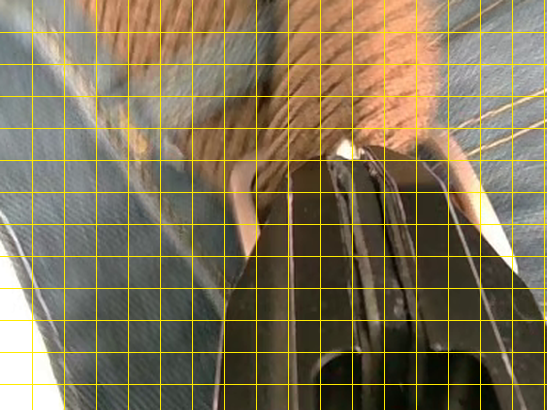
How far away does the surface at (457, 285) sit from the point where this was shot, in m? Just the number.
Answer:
0.062
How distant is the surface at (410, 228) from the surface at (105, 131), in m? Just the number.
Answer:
0.079
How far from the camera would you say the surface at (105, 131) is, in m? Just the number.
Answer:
0.123
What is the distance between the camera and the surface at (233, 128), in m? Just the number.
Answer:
0.117
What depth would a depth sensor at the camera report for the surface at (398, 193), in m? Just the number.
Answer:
0.071
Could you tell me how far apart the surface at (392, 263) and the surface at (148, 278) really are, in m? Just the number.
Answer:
0.064
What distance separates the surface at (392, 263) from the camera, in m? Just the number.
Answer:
0.066
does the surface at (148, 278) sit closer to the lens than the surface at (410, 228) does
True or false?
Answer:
False.
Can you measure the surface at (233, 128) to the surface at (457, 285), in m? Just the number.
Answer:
0.066
